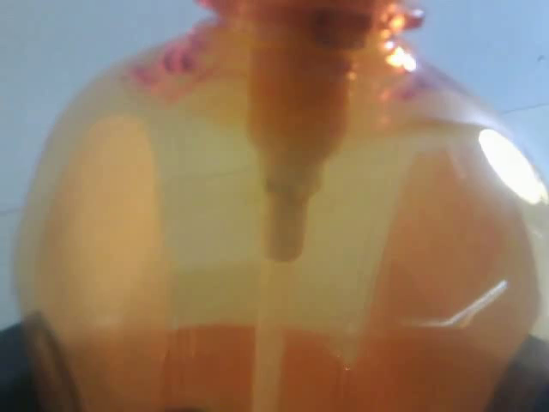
Input: Give me the range from the camera to point (x=27, y=78).
Output: 0.299 m.
Input: Give me the range from the camera to point (x=147, y=38).
Output: 0.333 m.
Input: Give me the range from the camera to point (x=431, y=39).
Output: 0.565 m.
Input: Give me the range from the camera to point (x=53, y=46).
Output: 0.297 m.
Input: Give me the range from the camera to point (x=515, y=32).
Output: 0.670 m.
Input: Give me the range from the camera to point (x=522, y=118).
Output: 0.834 m.
Input: the depth at point (x=21, y=136)?
Output: 0.317 m.
